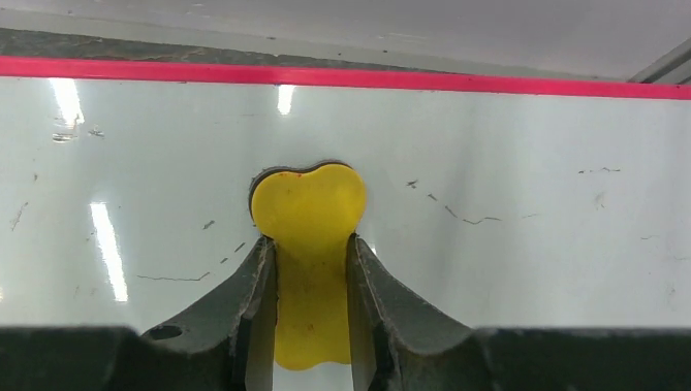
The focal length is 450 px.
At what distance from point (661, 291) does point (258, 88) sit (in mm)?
178

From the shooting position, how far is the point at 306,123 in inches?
5.77

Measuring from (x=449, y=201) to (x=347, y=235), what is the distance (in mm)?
44

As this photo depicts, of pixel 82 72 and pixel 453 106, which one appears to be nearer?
pixel 82 72

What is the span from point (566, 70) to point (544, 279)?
14.78 inches

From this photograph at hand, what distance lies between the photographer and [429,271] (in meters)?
0.166

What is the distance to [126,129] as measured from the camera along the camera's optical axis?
13.9cm

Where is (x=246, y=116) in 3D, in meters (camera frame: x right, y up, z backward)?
(-0.032, 0.026, -0.144)

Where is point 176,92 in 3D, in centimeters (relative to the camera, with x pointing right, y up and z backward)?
(-5.4, 3.3, -13.9)

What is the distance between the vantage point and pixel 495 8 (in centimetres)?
39.2

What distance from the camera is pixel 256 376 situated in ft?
0.277

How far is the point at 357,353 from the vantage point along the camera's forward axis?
4.21 inches

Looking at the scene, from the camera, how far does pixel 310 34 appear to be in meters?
0.405

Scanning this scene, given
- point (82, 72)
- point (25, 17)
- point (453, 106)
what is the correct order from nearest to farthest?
point (82, 72), point (453, 106), point (25, 17)

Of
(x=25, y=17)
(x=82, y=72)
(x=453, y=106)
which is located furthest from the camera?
(x=25, y=17)

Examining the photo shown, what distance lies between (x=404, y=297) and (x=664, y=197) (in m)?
0.146

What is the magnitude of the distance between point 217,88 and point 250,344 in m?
0.092

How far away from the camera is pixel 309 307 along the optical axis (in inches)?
5.67

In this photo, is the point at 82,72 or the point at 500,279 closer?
the point at 82,72

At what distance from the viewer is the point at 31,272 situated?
0.139m

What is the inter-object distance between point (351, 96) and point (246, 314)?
8.9cm

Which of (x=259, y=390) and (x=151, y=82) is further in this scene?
(x=151, y=82)

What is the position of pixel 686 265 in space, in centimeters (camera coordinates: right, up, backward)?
(13.6, -2.8, -18.6)
